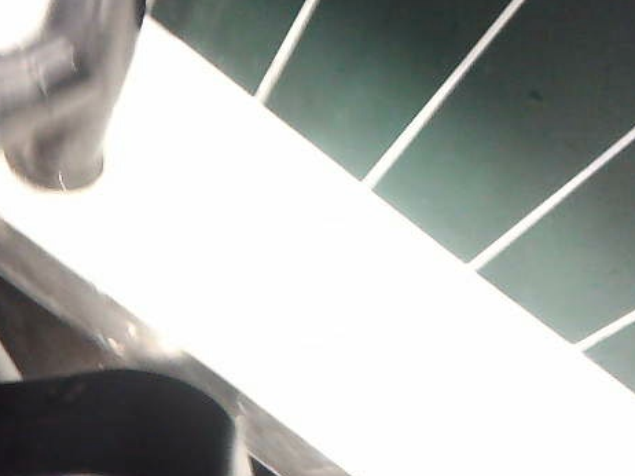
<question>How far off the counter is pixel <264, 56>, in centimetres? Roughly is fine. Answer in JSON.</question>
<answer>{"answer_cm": 8}</answer>
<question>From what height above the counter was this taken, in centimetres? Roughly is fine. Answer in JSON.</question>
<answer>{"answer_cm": 27}</answer>
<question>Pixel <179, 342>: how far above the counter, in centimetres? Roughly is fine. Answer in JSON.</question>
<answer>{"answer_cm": 0}</answer>
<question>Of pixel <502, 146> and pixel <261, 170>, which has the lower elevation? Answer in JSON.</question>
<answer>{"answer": "pixel <261, 170>"}</answer>
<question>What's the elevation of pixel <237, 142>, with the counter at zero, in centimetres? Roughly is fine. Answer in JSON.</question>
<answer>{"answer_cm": 4}</answer>
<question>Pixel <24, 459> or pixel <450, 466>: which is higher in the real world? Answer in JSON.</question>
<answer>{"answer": "pixel <24, 459>"}</answer>
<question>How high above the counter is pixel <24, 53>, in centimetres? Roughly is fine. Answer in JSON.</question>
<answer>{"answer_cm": 9}</answer>
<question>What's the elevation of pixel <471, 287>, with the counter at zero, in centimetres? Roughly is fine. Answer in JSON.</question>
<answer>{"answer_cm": 5}</answer>
